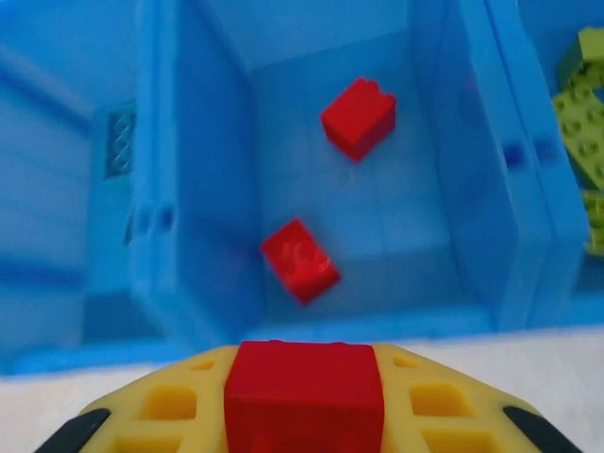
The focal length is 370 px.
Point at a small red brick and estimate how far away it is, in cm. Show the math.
Pixel: (360, 118)
Edges: (334, 142), (385, 94)
Apparent size = √((385 − 334)² + (142 − 94)²) = 70 px
Real size ≈ 4.4 cm
Depth = focal length × real size ÷ apparent size = 370 × 4.4 ÷ 70 = 23.3 cm
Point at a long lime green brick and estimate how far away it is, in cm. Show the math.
Pixel: (592, 198)
Edges: (593, 191), (593, 254)
Apparent size = 254 − 191 = 63 px
Real size ≈ 3.5 cm
Depth = focal length × real size ÷ apparent size = 370 × 3.5 ÷ 63 = 20.6 cm
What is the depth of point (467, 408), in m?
0.062
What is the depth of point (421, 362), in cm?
7.6
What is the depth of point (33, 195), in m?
0.263
